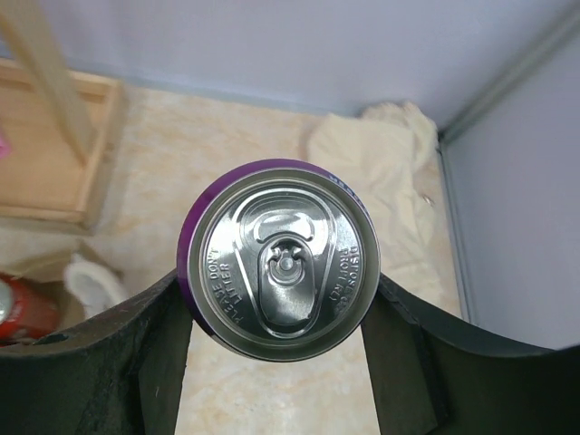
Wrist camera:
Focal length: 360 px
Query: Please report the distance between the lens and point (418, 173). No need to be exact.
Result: Looks like 26 inches.
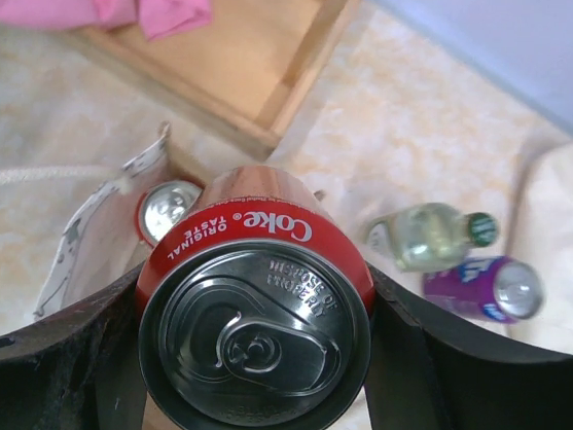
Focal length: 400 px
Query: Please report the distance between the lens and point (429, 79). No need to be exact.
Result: Looks like 21 inches.
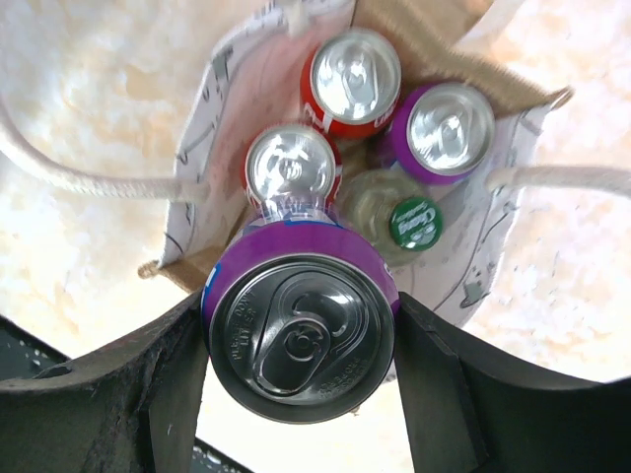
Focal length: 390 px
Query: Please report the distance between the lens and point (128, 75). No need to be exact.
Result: Looks like 13 inches.
